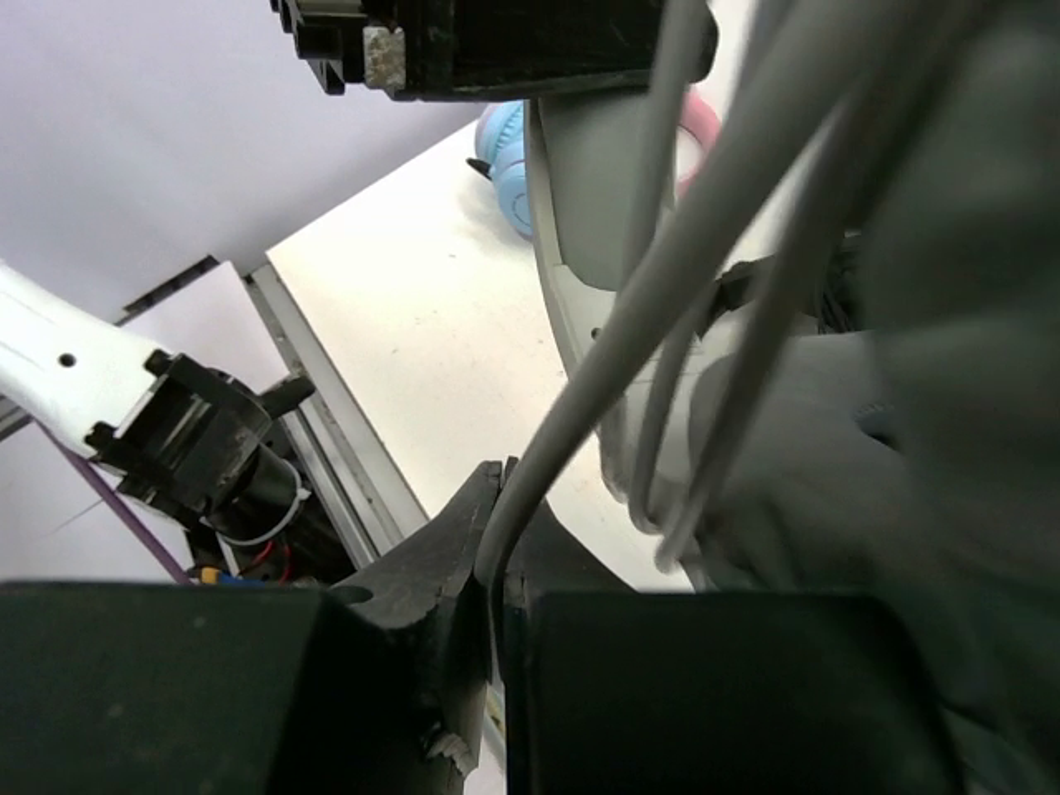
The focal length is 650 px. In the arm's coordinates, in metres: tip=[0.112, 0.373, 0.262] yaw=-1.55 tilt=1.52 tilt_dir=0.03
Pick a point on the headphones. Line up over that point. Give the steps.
Headphones: pixel (499, 158)
Spot straight below the gripper: (634, 703)
Gap right in the picture ≈ -0.061 m
Gap up in the picture ≈ 0.380 m
Picture right, in the arm's axes = (cos(yaw), sin(yaw)) = (cos(-1.55), sin(-1.55)) = (0.021, -1.000)
Picture up, in the arm's axes = (-sin(yaw), cos(yaw)) = (1.000, 0.021)
Move = gap right × picture right + gap up × picture up = -0.061 × (0.021, -1.000) + 0.380 × (1.000, 0.021) = (0.379, 0.069) m
Goal = tip + move = (0.112, 0.373) + (0.379, 0.069) = (0.491, 0.442) m
Distance to move = √(0.379² + 0.069²) = 0.385 m
Lined up to begin with (within 0.02 m)? 0.385 ≥ 0.02, so no
